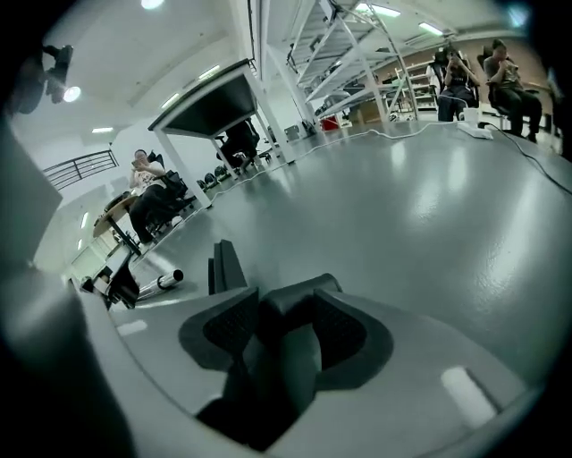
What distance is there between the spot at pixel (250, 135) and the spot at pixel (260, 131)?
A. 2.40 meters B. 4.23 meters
B
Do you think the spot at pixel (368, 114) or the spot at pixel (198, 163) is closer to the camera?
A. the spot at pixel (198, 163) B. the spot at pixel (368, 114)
B
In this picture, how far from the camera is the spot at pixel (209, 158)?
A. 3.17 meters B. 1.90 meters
A
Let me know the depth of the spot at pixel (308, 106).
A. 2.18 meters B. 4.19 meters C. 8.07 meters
A
